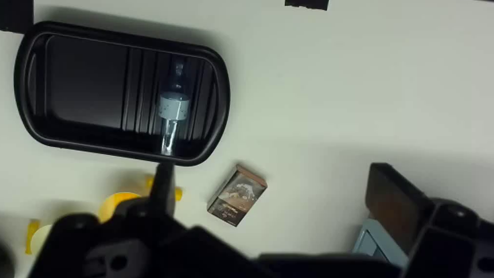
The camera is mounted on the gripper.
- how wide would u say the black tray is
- 15cm
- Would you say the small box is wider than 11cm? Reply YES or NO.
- NO
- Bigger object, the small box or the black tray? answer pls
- the black tray
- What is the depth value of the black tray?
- 45cm
